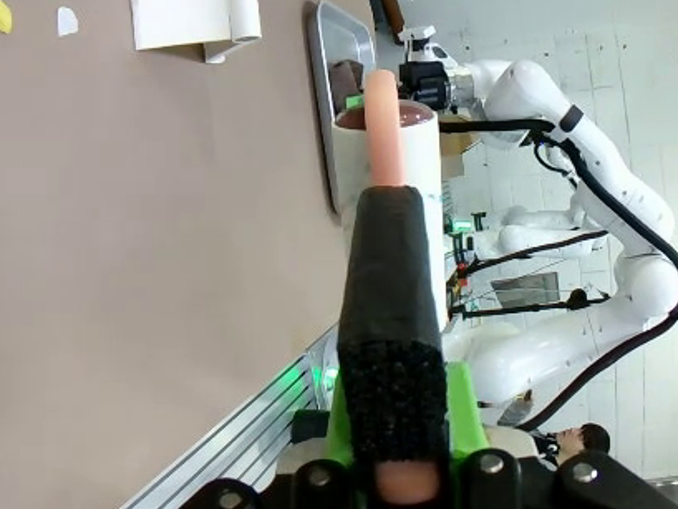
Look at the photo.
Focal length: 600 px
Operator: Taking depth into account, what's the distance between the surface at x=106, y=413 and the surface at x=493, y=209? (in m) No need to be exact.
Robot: 3.5 m
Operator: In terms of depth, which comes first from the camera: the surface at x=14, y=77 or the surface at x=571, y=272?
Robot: The surface at x=14, y=77
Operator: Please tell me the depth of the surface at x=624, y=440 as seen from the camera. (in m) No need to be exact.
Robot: 4.1 m
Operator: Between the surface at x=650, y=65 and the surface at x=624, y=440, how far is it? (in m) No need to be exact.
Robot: 2.8 m
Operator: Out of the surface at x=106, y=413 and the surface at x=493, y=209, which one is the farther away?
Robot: The surface at x=493, y=209
